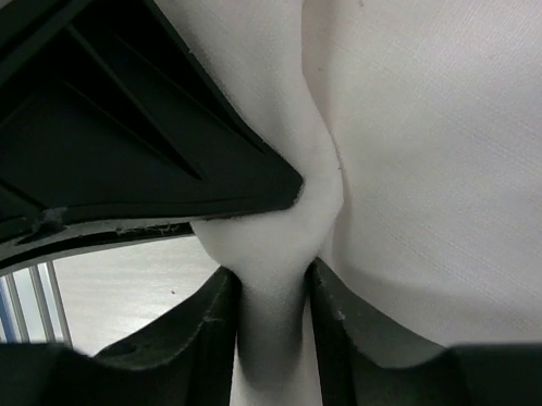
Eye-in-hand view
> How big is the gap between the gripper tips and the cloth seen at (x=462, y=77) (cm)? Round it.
8
